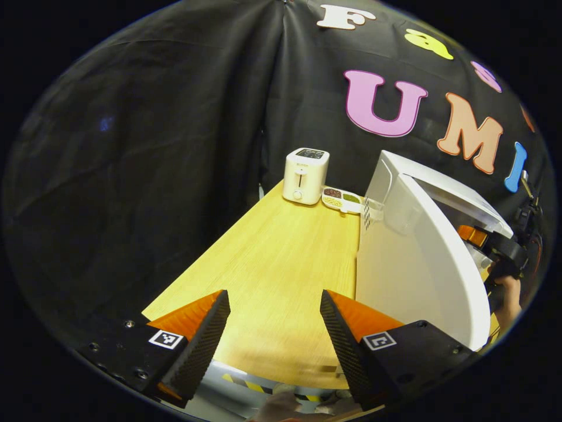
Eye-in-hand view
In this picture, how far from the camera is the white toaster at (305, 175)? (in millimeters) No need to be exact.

~550 millimeters.

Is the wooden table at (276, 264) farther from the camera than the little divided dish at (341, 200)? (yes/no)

No.

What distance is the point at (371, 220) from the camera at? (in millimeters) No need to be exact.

~412 millimeters.

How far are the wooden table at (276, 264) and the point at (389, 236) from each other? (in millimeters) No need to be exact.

~225 millimeters.

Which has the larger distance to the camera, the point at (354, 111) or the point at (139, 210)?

The point at (354, 111).

